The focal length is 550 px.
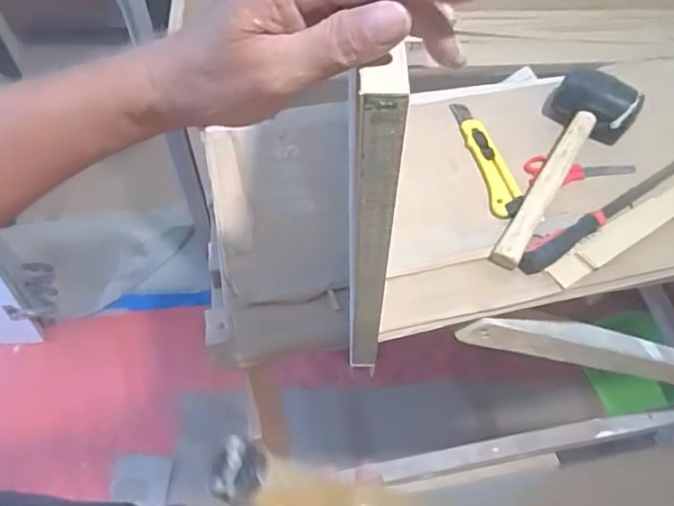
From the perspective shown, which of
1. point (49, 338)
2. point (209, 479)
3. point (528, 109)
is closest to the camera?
point (528, 109)

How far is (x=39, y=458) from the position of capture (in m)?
1.352

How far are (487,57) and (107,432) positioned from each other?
1.257 m

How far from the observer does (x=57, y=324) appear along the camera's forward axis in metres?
1.502

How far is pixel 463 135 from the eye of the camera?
2.167 feet

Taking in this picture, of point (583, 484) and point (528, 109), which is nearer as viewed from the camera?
point (528, 109)

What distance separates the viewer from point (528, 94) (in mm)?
716

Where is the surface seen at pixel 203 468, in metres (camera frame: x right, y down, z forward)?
(-0.328, 0.530, 1.342)

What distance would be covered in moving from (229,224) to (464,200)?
26.1 centimetres

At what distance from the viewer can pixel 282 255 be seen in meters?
0.576

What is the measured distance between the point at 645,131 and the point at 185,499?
121.5cm

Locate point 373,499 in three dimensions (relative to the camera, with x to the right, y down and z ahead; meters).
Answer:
(0.020, 0.134, 0.297)

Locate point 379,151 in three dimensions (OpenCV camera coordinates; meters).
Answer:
(0.020, -0.048, 0.255)

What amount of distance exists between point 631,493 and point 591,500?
0.318ft

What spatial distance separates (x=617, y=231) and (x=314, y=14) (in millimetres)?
479

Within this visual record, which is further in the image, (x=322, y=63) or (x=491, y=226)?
(x=491, y=226)

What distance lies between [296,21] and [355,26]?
0.027m

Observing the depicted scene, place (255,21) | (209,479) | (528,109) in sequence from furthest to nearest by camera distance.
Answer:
(209,479) > (528,109) > (255,21)

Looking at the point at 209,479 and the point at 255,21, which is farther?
the point at 209,479

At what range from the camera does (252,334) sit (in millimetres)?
523

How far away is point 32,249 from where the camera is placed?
1.547 meters

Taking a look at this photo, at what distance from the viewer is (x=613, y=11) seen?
938 mm

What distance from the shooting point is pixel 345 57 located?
0.230m
